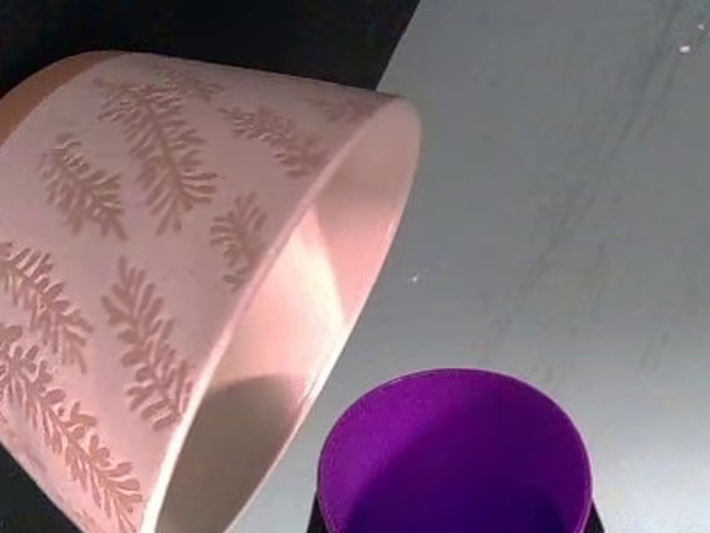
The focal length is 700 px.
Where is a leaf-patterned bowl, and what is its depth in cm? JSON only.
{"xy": [68, 238], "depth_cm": 13.0}
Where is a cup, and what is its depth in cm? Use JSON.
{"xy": [452, 512], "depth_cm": 16.4}
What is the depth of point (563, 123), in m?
0.698
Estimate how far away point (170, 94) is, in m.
0.147
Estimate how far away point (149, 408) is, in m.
0.120
